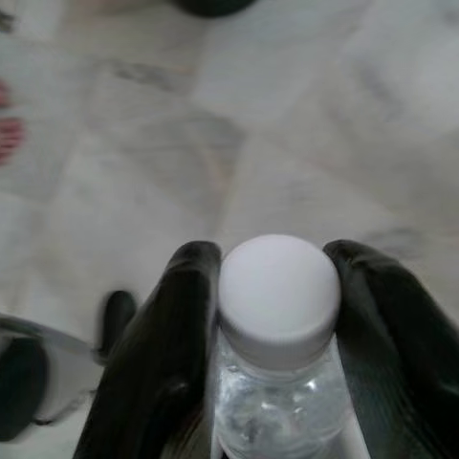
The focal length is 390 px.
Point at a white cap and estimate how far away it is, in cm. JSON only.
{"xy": [279, 286], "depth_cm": 8.3}
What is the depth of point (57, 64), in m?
0.813
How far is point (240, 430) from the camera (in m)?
0.111
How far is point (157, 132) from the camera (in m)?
0.755
